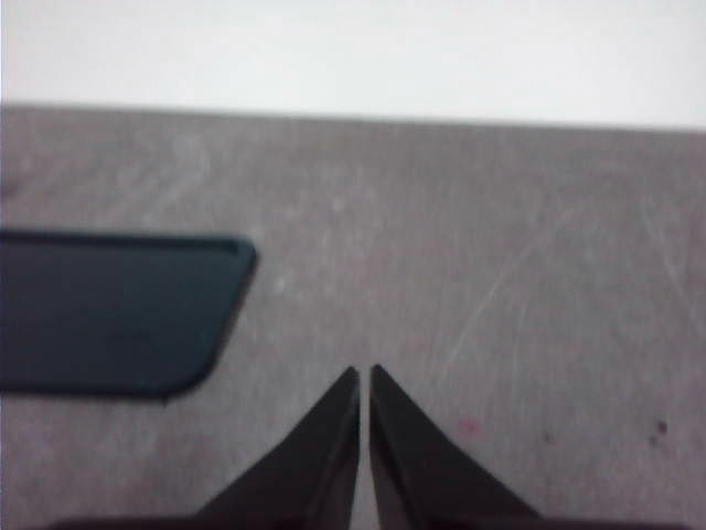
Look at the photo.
| the spot at pixel 386,161 camera depth | 56 centimeters |
| the spot at pixel 644,510 observed depth | 22 centimeters |
| nearer of the spot at pixel 400,381 and the spot at pixel 470,165 | the spot at pixel 400,381 |
| proximity winner the spot at pixel 614,263 vs the spot at pixel 372,200 | the spot at pixel 614,263 |
| the spot at pixel 129,448 z distance from camera | 24 centimeters |
| the spot at pixel 644,510–the spot at pixel 129,448 distance | 24 centimeters |
| true distance the spot at pixel 400,381 to the spot at pixel 470,165 | 34 centimeters |
